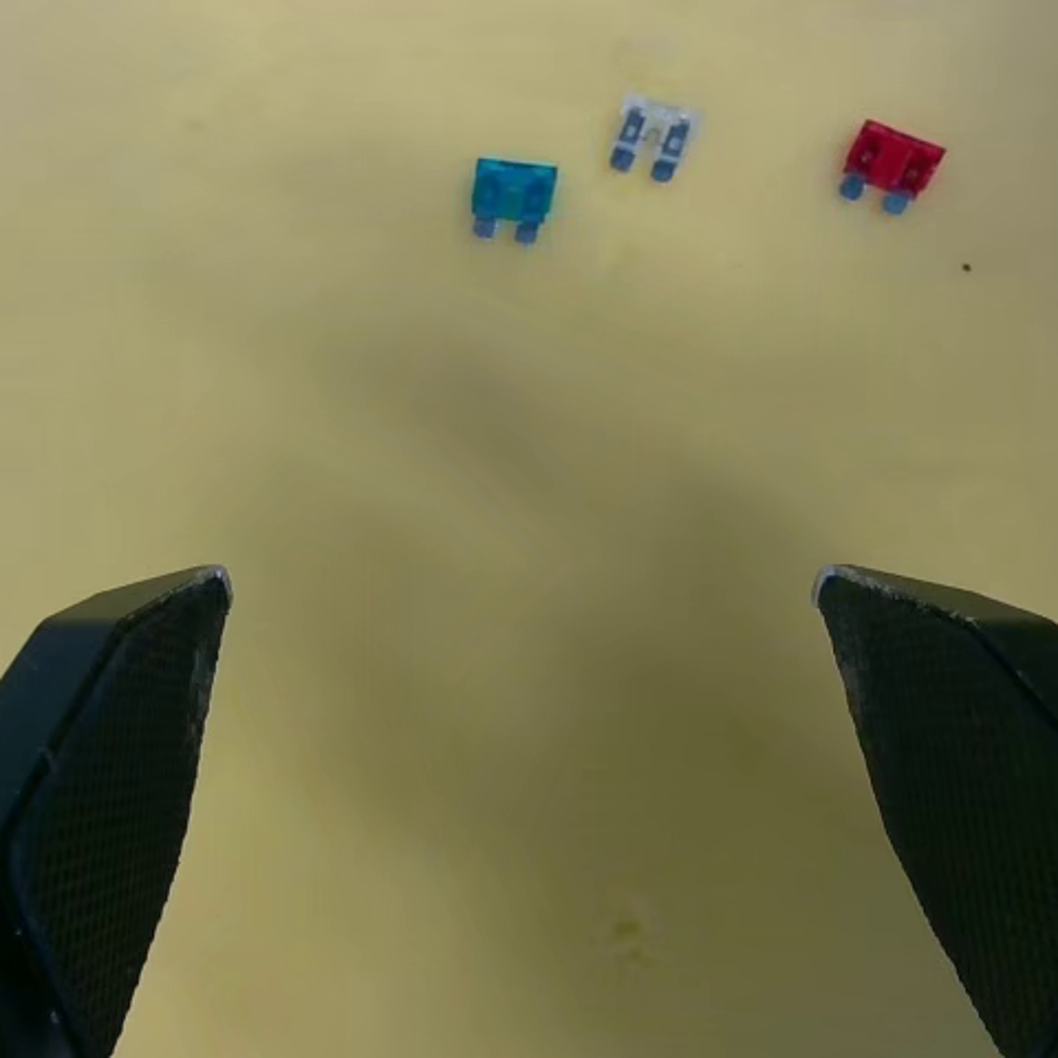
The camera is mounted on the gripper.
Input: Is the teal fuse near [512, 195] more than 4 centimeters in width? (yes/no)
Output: No.
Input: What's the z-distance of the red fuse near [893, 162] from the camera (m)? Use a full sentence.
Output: The red fuse near [893, 162] sits 0.185 meters from the camera.
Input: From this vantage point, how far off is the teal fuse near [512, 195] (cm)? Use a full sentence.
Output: The teal fuse near [512, 195] has a depth from the camera of 19.3 centimeters.
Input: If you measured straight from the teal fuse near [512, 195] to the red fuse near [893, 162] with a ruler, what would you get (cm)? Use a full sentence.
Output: The real-world distance between the teal fuse near [512, 195] and the red fuse near [893, 162] is approximately 8.3 centimeters.
